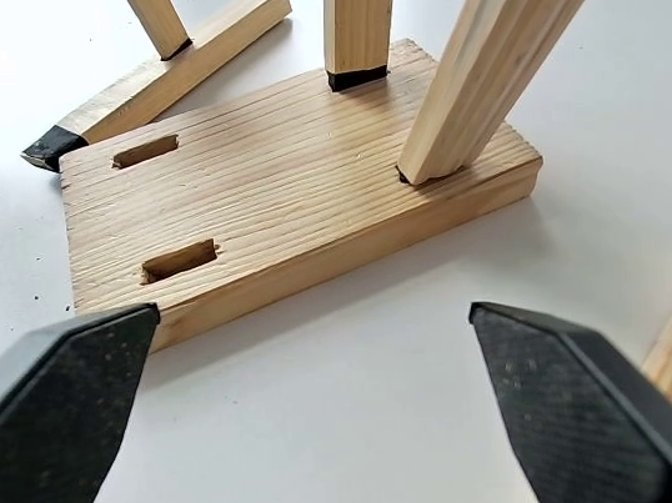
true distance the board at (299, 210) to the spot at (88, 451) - 13.6 centimetres
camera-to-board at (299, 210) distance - 18.6 centimetres
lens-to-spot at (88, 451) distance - 6.5 centimetres
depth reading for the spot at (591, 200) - 20.2 centimetres
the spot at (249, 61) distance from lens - 31.2 centimetres
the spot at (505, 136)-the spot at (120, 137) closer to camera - the spot at (505, 136)
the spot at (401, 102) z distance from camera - 22.3 centimetres
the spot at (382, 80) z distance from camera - 23.8 centimetres
